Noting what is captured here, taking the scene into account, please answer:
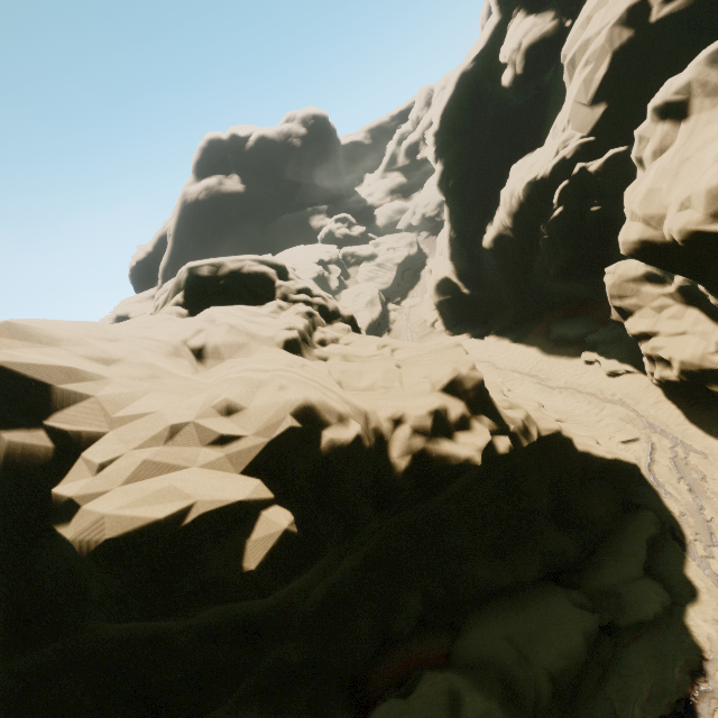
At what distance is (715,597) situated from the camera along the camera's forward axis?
864 centimetres

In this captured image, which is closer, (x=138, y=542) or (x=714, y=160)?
(x=138, y=542)

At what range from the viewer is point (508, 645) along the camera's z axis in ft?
27.4

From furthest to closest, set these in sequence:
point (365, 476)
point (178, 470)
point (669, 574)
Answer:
1. point (669, 574)
2. point (365, 476)
3. point (178, 470)

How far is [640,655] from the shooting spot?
316 inches

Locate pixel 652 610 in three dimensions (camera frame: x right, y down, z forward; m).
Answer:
(6.98, 5.99, 8.54)

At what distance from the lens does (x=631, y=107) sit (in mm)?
16469

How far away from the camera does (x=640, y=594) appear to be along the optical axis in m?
8.97

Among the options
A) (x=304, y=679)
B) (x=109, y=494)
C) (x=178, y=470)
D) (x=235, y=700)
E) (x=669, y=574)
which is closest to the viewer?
(x=109, y=494)

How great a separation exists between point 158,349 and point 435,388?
19.2ft

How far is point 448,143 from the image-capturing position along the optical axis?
102 ft

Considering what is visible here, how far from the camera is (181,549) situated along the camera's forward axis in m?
3.89

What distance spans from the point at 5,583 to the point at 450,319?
36579 millimetres

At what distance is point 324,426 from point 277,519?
4.95 feet

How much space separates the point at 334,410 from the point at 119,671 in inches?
191

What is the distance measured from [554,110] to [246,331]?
24668mm

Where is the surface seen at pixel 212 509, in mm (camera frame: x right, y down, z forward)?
(-1649, 1699, 4043)

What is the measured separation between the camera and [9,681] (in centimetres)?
421

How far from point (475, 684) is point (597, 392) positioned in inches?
590

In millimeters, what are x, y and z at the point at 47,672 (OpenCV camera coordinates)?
(-3868, 3896, 4461)

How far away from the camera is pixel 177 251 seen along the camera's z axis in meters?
75.1

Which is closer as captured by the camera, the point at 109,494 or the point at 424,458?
the point at 109,494

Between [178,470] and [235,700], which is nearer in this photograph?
[178,470]
